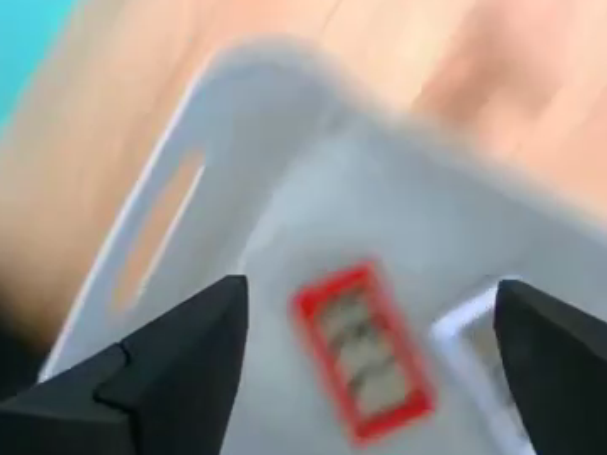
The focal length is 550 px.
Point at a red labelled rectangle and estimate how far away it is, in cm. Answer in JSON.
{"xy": [354, 351], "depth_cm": 21.6}
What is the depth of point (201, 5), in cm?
23.4
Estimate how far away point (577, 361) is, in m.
0.077
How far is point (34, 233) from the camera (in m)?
0.243
